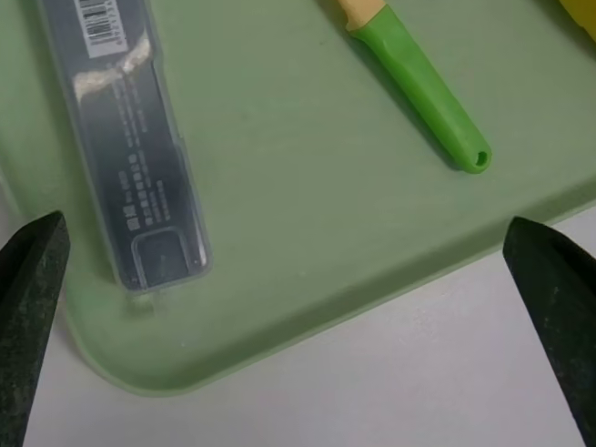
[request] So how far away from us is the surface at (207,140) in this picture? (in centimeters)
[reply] Roughly 21.7 cm.
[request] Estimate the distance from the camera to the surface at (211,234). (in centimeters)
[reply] Roughly 22.1 cm.
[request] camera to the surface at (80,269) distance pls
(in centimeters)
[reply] Roughly 20.7 cm.
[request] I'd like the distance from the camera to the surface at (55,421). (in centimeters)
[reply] Roughly 21.3 cm.
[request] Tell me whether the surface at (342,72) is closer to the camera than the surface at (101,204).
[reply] No.
